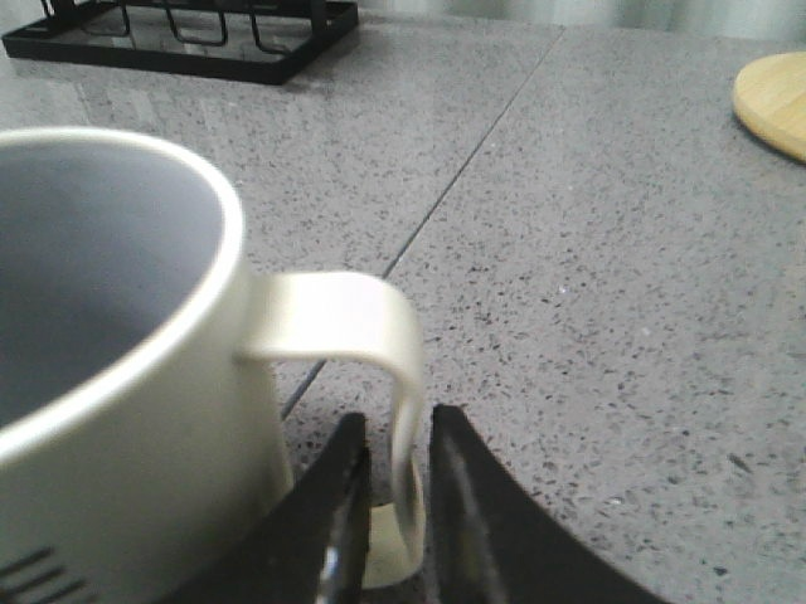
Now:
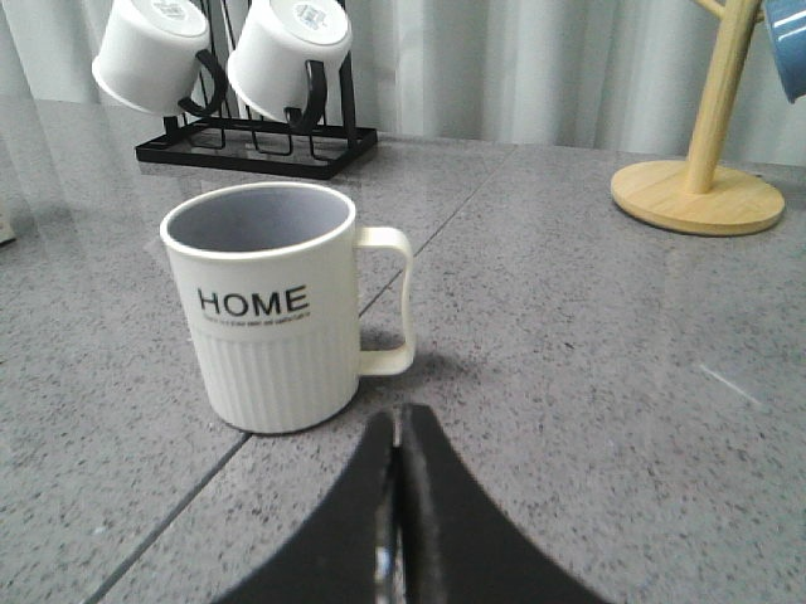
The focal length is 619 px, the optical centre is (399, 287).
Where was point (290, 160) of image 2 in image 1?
[225, 53]
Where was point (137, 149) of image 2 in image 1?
[6, 39]
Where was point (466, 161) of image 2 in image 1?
[491, 53]
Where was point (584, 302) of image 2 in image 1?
[742, 341]
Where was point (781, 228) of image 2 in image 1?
out of view
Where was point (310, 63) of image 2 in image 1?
out of view
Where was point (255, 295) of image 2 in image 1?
out of view
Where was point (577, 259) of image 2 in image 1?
[703, 239]
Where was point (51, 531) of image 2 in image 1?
out of view
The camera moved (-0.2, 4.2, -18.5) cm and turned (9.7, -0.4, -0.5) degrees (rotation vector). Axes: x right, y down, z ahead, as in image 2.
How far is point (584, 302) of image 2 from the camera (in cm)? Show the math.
Match in image 1: (742, 341)
Lens distortion: small
With the camera's turn undone = (742, 341) rotated by (-9.7, 0.4, 0.5) degrees = (757, 453)
Shift in x = 757 - 584 = 173 px
Pixels from centre = 757 - 399 = 358 px
Depth = (focal length × move right - pixels from centre × move ahead) / shift = (619 × (-0.2) - 358 × (-18.5)) / 173 = (-123.8 - (-6623)) / 173 = 6499.2 / 173 = 37.6 cm
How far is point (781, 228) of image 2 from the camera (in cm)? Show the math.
Match in image 1: out of view, so can't triangulate
Depth by eye ≈ 45.7 cm
